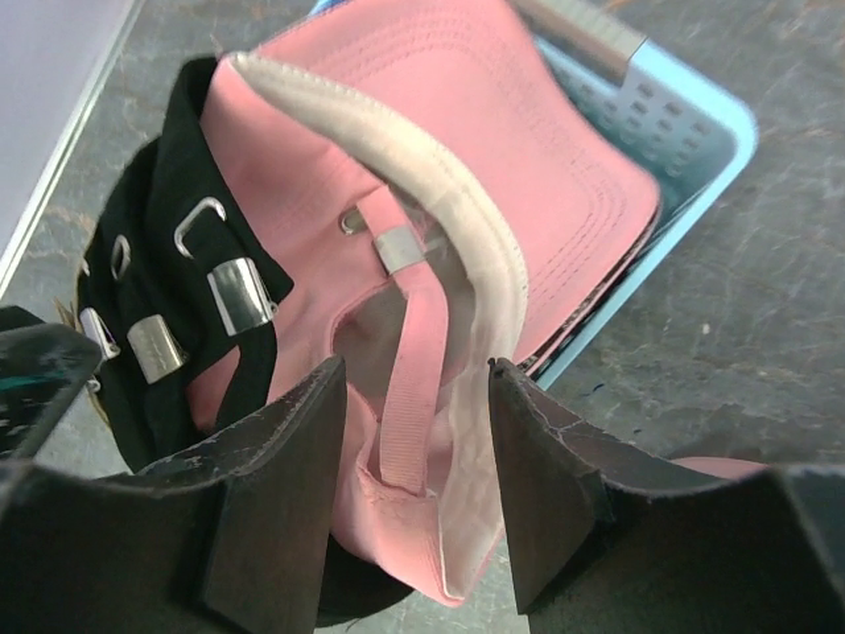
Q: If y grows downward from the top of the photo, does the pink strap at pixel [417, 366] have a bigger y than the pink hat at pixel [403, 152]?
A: yes
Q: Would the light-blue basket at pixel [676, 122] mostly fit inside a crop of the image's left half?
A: no
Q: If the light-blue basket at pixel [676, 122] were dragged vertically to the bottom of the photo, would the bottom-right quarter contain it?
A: yes
